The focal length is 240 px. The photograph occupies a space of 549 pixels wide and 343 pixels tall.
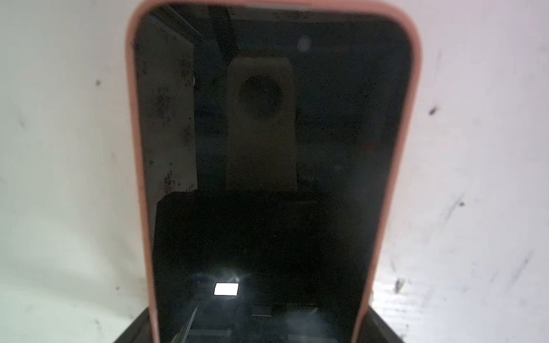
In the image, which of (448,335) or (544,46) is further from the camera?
(448,335)

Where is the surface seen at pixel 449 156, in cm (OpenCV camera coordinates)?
(5.7, -0.5, 8.4)

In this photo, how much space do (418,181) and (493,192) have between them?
1.06 inches

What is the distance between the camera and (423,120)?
0.263 feet

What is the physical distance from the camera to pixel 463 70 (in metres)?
0.08

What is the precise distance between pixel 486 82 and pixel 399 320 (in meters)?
0.09

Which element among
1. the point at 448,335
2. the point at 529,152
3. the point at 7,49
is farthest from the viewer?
the point at 448,335

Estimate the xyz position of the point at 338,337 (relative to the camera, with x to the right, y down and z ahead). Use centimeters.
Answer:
(2.2, 5.5, 8.6)

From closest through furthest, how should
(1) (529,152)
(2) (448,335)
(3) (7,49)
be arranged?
(3) (7,49) < (1) (529,152) < (2) (448,335)

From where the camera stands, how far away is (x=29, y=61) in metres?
0.07

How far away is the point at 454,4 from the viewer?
2.81 inches

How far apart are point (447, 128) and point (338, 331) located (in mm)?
73

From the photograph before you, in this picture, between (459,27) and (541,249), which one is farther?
(541,249)

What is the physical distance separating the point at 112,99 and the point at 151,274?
0.173 ft

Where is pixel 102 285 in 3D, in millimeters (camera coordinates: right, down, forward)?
(-66, 41, 87)

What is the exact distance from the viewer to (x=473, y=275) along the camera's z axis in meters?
0.10

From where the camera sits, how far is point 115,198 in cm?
7.8

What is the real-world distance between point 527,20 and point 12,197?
0.16 m

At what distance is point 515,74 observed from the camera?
3.08 inches

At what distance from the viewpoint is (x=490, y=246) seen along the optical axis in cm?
9.6

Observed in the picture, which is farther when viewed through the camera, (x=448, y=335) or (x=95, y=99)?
(x=448, y=335)

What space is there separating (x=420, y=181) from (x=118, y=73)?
101mm

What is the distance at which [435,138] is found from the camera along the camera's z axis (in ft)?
0.27
